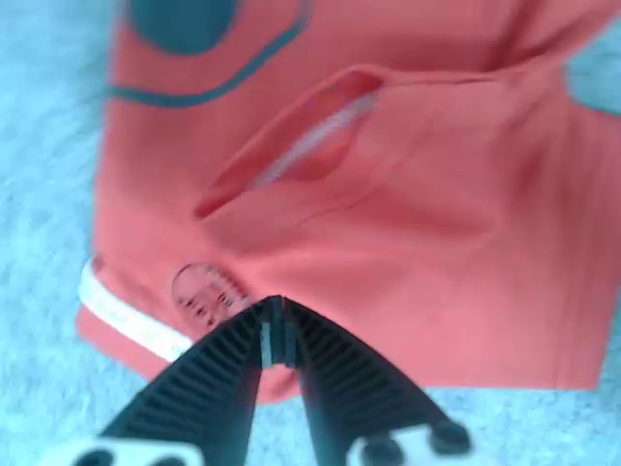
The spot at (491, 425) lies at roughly 198 mm from the camera.
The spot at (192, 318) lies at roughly 157 mm from the camera.
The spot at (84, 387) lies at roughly 202 mm from the camera.
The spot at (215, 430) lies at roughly 84 mm from the camera.
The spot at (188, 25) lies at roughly 142 mm from the camera.
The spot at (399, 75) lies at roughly 144 mm from the camera.
